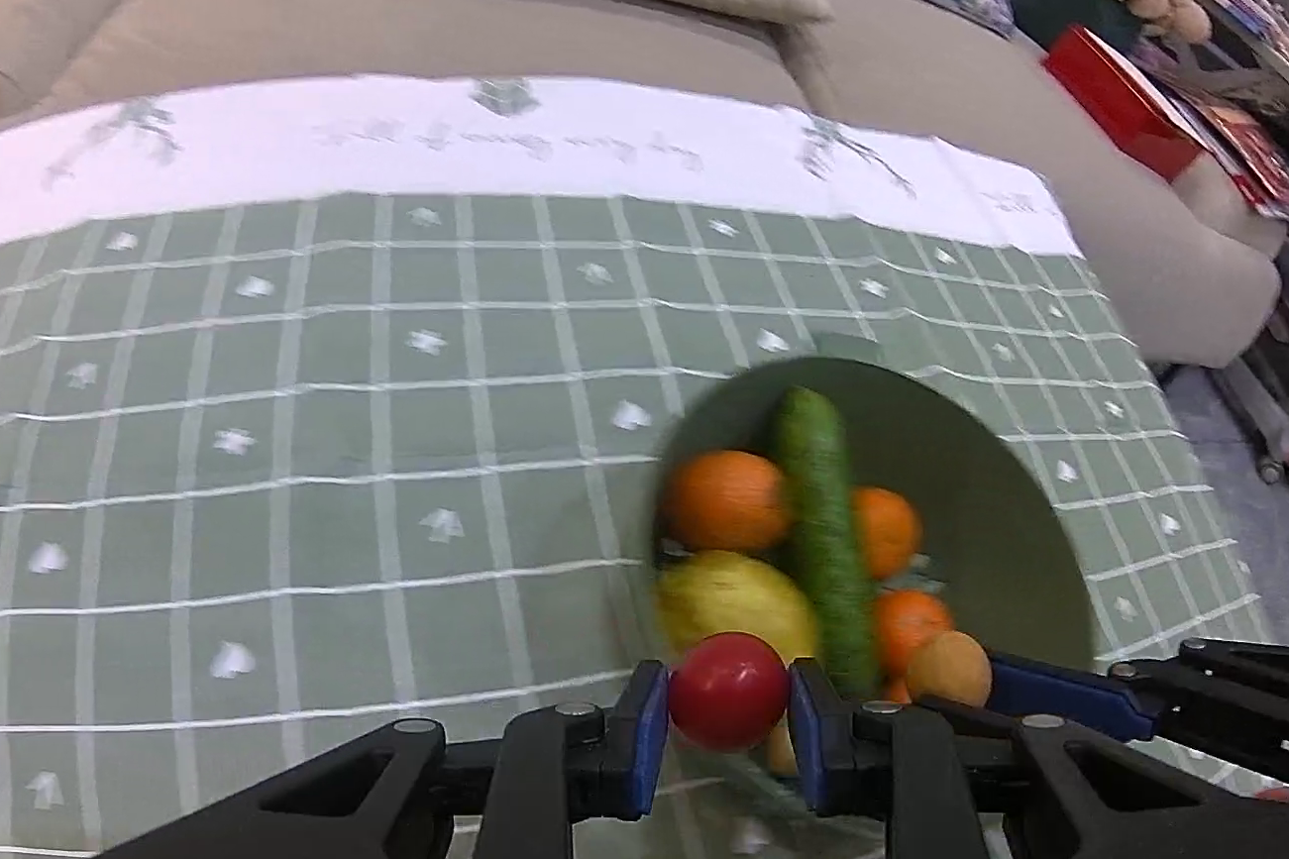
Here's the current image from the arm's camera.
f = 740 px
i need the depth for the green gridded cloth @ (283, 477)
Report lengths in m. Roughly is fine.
Approximately 0.27 meters
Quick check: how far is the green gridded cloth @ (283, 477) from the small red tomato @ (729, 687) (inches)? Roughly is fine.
Approximately 9 inches
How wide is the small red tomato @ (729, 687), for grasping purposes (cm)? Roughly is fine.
Approximately 2 centimeters
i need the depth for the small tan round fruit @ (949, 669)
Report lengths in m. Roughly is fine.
Approximately 0.19 meters
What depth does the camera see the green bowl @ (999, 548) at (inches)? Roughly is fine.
Approximately 13 inches
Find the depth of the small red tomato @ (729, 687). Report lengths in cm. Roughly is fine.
Approximately 14 centimeters
